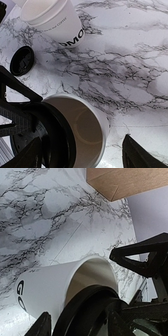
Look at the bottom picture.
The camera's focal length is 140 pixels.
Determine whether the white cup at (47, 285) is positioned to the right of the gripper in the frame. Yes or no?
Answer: no
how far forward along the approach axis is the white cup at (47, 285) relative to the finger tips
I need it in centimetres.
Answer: 3.0 centimetres
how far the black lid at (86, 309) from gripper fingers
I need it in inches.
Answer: 0.4 inches
